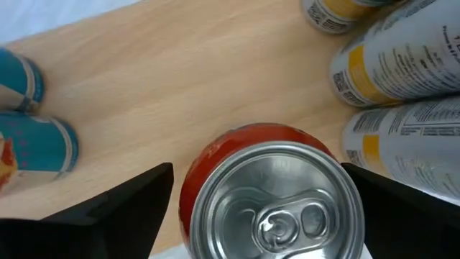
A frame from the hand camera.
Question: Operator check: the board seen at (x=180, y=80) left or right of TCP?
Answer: That's left.

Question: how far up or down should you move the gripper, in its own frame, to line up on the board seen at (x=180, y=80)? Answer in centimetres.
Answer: The TCP, moving up or down in the gripper's own frame to center on the board seen at (x=180, y=80), needs to go 3.1 centimetres up.

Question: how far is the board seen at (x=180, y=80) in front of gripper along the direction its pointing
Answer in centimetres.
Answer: Looks like 9.2 centimetres.

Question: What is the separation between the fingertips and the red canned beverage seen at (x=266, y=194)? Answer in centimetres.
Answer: Around 3.8 centimetres to the red canned beverage seen at (x=266, y=194).

